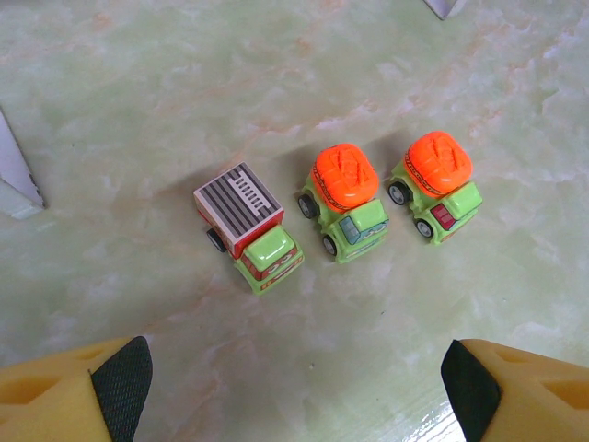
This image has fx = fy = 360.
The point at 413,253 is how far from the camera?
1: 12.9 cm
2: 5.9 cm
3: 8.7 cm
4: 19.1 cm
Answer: 4
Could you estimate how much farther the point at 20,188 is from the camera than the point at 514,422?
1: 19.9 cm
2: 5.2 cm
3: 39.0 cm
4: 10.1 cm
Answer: 4
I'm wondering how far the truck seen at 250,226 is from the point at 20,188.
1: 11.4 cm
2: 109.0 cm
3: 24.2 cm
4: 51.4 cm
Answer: 1
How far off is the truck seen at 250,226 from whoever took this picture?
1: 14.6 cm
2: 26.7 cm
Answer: 1
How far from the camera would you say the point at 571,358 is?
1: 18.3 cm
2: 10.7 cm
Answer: 1
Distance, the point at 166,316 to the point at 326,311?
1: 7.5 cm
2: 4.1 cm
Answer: 1
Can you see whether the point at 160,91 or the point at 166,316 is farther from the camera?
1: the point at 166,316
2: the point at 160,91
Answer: 2
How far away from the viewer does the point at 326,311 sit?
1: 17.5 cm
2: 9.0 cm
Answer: 1
